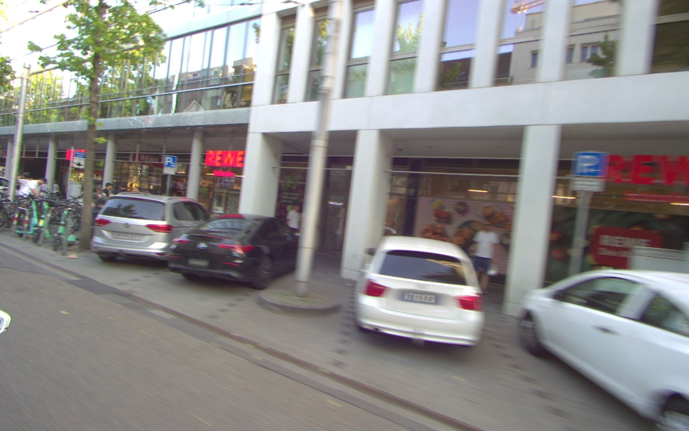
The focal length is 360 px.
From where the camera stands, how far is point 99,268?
7732 mm

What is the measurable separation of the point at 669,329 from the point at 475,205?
26.7 ft

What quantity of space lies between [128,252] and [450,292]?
6.78 meters

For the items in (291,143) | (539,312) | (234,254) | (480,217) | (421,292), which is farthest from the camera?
(291,143)

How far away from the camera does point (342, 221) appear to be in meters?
13.7

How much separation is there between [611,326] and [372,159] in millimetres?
6347

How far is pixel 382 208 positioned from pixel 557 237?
5.08m

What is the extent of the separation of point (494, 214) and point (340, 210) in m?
6.42

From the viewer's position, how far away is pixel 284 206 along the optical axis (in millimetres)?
15310

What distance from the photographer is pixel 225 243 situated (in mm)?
6508

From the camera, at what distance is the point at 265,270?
23.9 ft

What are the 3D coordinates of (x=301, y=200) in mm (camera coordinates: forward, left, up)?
(14837, 1806, 592)

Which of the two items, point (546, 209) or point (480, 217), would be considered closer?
point (546, 209)

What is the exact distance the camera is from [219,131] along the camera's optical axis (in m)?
13.1

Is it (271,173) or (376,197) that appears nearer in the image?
(376,197)

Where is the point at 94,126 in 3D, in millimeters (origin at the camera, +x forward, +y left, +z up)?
(9650, 6696, 2274)

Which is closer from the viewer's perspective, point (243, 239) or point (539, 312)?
point (539, 312)

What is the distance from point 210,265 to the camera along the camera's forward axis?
6407mm

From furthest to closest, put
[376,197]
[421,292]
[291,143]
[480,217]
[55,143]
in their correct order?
[55,143]
[291,143]
[480,217]
[376,197]
[421,292]

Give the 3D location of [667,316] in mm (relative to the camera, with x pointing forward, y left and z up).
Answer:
(3519, -3214, -966)

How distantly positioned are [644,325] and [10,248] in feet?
40.8

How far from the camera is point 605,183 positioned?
6244 mm

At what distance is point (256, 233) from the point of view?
7.21 m
